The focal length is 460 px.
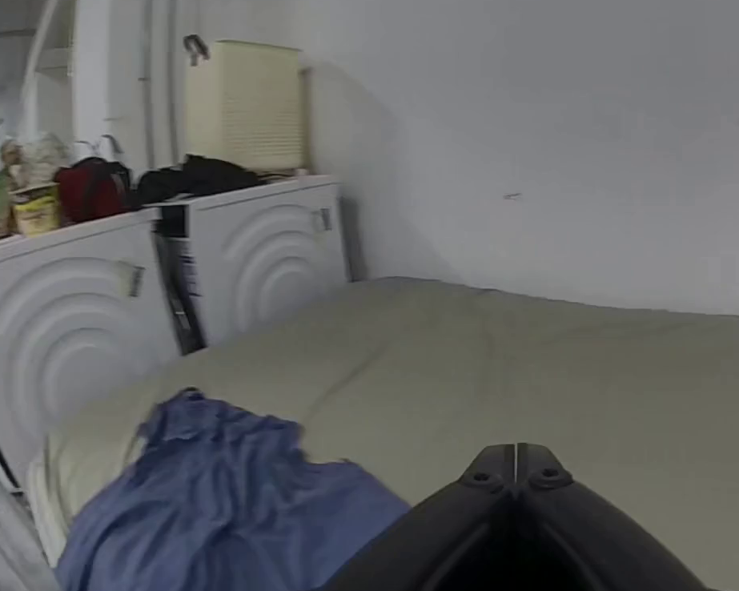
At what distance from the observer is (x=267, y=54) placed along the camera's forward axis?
1.48 m

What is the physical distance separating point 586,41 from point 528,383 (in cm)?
87.4

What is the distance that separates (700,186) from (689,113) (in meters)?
0.18

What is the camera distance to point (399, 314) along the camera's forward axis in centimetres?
114.3

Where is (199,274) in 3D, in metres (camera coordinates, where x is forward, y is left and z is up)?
(1.197, 0.462, 0.049)

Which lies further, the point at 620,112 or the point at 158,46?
the point at 158,46

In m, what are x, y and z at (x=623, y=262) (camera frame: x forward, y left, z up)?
(1.040, -0.650, 0.081)

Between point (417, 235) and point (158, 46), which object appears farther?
point (158, 46)

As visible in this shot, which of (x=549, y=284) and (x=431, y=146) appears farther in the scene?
(x=431, y=146)

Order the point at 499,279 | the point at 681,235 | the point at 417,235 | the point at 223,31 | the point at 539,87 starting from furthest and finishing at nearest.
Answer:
the point at 223,31
the point at 417,235
the point at 499,279
the point at 539,87
the point at 681,235

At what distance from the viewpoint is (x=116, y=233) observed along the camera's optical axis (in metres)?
1.02

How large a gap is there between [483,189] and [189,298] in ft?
2.95

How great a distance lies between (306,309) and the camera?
126.5cm

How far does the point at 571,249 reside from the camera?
1.14 m

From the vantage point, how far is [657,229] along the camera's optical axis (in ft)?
3.13

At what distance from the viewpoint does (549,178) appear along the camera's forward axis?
112.6cm

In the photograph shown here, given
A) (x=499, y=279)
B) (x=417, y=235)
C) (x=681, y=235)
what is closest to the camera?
(x=681, y=235)

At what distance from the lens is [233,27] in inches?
78.81

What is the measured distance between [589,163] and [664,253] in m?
0.31

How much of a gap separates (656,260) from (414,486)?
85.6 cm

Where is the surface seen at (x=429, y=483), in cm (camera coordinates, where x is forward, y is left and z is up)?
(54.6, -6.4, -23.7)

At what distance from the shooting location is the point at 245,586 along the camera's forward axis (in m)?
0.43

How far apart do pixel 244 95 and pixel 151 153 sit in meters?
0.67
